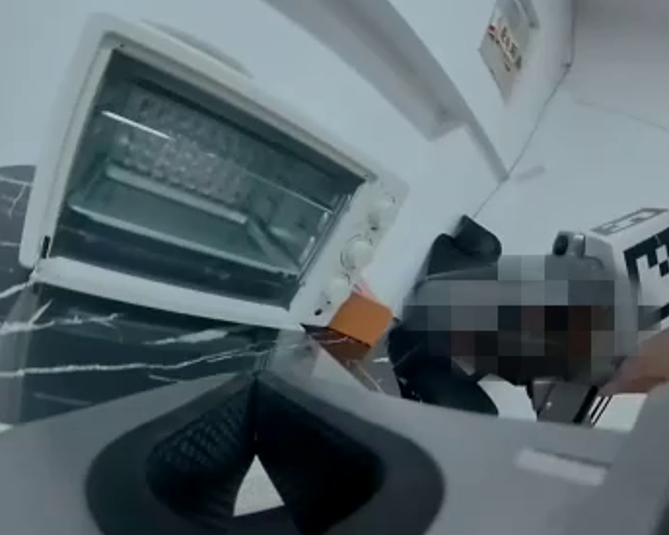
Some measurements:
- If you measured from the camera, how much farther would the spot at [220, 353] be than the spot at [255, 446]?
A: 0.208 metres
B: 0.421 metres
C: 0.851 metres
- A: 0.208 metres
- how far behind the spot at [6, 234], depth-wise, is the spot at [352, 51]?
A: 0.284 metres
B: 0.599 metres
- B: 0.599 metres
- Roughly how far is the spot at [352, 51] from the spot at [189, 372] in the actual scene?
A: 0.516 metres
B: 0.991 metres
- B: 0.991 metres
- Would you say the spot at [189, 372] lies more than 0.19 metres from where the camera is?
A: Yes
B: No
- A: Yes
